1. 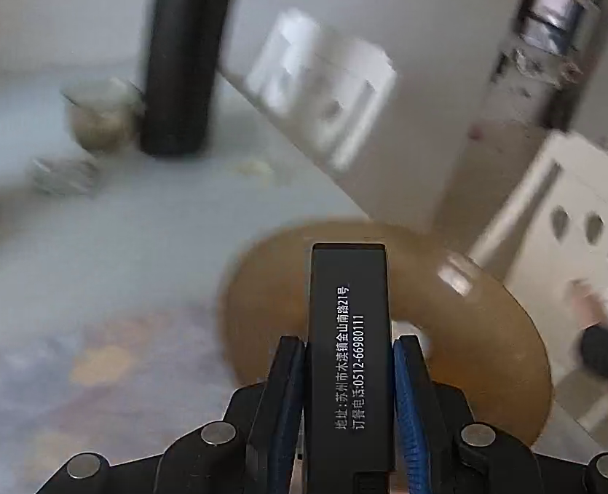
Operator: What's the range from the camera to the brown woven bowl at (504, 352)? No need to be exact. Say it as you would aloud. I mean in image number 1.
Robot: Thirty-six centimetres.
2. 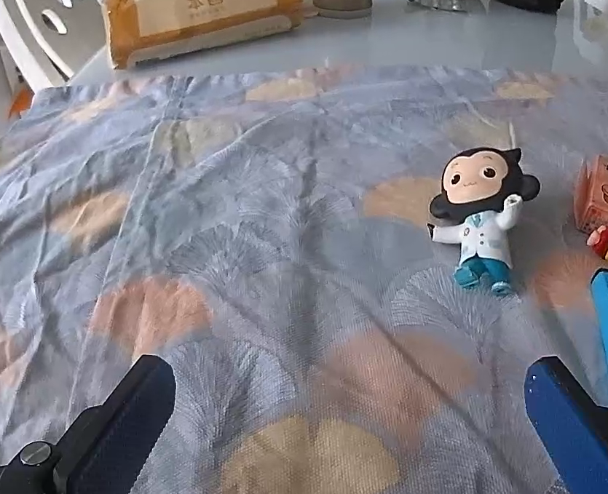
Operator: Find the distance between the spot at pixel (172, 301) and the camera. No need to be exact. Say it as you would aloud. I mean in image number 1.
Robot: Thirty-nine centimetres.
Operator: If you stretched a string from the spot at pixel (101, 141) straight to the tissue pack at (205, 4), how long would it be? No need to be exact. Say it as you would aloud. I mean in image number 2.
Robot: Eighteen centimetres.
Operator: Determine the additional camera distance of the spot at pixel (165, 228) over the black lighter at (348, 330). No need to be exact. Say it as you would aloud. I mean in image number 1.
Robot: Thirty-five centimetres.
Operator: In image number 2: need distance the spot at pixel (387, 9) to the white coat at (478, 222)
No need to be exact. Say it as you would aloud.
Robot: Forty-two centimetres.
